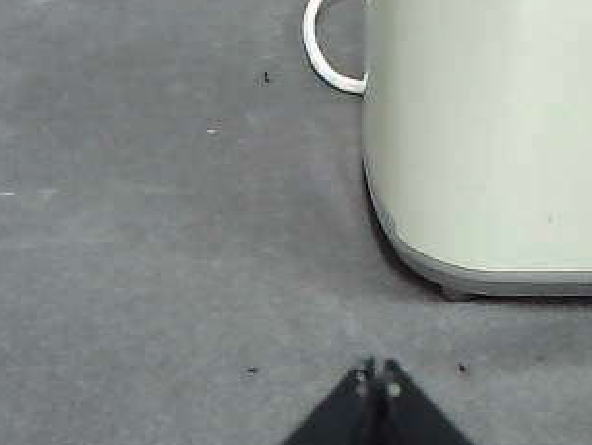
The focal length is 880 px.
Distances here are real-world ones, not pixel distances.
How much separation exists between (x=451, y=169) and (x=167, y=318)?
0.12 m

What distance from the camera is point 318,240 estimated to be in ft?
1.25

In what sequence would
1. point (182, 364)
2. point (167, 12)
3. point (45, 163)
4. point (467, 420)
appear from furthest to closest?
point (167, 12) > point (45, 163) > point (182, 364) > point (467, 420)

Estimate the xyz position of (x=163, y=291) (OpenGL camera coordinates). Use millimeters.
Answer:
(-52, -27, -355)

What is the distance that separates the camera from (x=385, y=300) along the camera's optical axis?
0.34 m

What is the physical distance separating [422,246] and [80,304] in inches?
5.29

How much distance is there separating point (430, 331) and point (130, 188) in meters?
0.17

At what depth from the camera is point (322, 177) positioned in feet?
1.39

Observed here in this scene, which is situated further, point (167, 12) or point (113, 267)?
point (167, 12)

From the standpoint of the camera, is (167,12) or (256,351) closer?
(256,351)

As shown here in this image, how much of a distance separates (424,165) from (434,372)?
7.5 centimetres

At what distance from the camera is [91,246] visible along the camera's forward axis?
38.3 cm

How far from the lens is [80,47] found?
56.5 cm

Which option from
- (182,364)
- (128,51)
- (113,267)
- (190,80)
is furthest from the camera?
(128,51)

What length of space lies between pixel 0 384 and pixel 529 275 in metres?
0.19

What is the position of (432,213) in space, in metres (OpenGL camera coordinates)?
(0.051, 0.003, -0.325)

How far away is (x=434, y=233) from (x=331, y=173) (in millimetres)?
108

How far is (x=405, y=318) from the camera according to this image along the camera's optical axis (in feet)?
1.10

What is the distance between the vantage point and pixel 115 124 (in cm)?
47.5

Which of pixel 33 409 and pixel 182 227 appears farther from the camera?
pixel 182 227

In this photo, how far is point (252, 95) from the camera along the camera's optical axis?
1.641 ft

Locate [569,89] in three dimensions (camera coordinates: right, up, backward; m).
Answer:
(0.088, 0.043, -0.277)

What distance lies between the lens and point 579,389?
29.7 cm
